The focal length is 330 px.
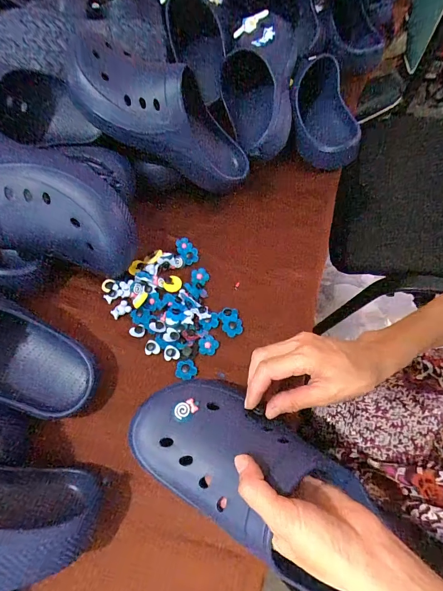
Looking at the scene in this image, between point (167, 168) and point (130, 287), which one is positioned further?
point (167, 168)

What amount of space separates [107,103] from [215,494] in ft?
1.513

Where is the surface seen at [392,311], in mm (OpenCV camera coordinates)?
(576, 55, 1115)

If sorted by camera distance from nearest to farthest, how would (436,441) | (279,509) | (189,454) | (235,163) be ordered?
(279,509), (189,454), (436,441), (235,163)

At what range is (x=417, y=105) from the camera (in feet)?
5.237

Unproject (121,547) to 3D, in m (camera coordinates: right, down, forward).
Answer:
(-0.096, 0.243, 0.319)

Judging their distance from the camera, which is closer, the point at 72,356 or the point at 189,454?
the point at 189,454

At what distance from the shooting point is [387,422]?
419mm

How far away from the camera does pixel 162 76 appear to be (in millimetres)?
418

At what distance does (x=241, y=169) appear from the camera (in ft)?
1.731

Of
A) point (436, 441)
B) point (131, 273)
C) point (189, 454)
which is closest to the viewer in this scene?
point (189, 454)

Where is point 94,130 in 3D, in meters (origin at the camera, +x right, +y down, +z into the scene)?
(-0.177, -0.230, 0.462)

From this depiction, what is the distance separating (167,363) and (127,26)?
0.524m

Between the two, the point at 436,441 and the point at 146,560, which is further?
the point at 436,441

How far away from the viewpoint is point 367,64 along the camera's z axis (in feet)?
2.609

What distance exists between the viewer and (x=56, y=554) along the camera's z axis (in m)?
0.273

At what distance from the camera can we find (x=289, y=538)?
0.723ft

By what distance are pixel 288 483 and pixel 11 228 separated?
1.381ft

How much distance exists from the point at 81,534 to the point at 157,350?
191mm

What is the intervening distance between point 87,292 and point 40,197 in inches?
5.50

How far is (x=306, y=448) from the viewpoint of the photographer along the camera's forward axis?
286 millimetres

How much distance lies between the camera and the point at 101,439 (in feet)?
1.218

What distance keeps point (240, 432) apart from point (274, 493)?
2.64 inches
